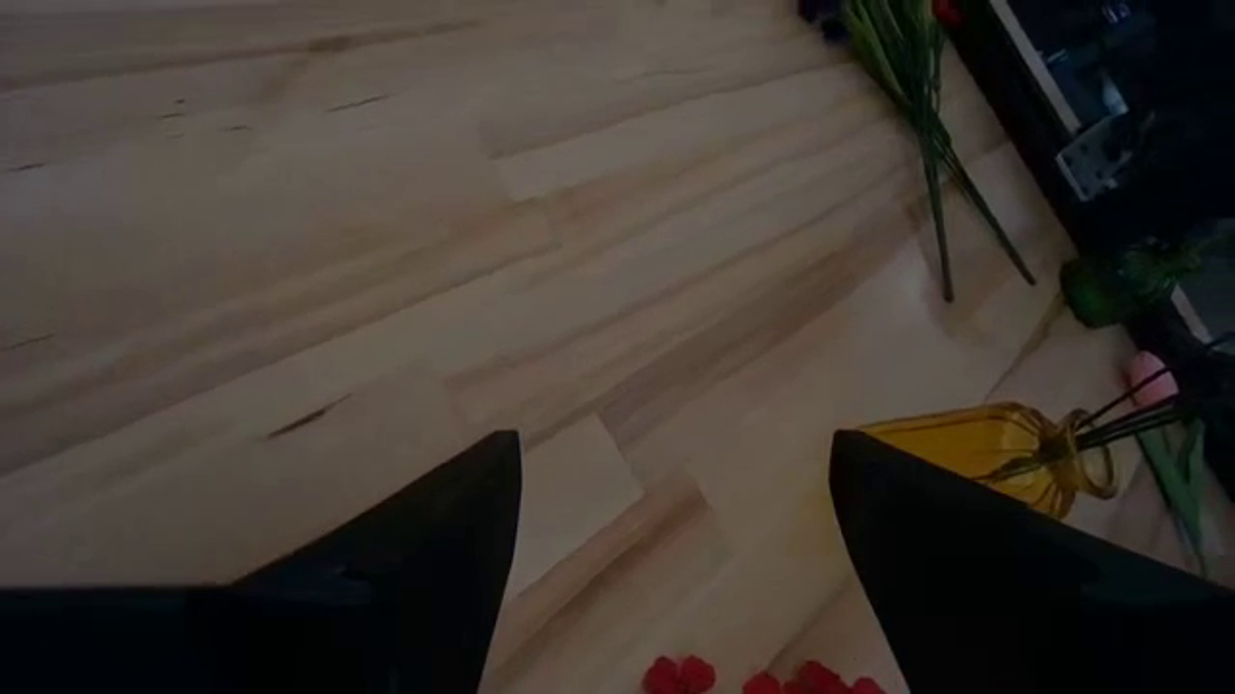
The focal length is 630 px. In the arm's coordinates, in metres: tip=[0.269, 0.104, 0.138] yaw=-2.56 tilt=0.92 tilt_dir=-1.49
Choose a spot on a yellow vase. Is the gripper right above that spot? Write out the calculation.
Yellow vase: at (985, 453)
Where the gripper would land: (439, 546)
Error right in the picture ≈ 0.207 m
Error up in the picture ≈ 0.041 m
Picture right, in the arm's axes = (cos(yaw), sin(yaw)) = (cos(-2.56), sin(-2.56)) = (-0.836, -0.549)
Picture up, in the arm's axes = (-sin(yaw), cos(yaw)) = (0.549, -0.836)
Move = error right × picture right + error up × picture up = 0.207 × (-0.836, -0.549) + 0.041 × (0.549, -0.836) = (-0.151, -0.148) m
New position = tip + move = (0.269, 0.104) + (-0.151, -0.148) = (0.118, -0.044) m
Distance to move = √((-0.151)² + (-0.148)²) = 0.211 m
Lined up (within 0.02 m)? 0.211 ≥ 0.02, so no
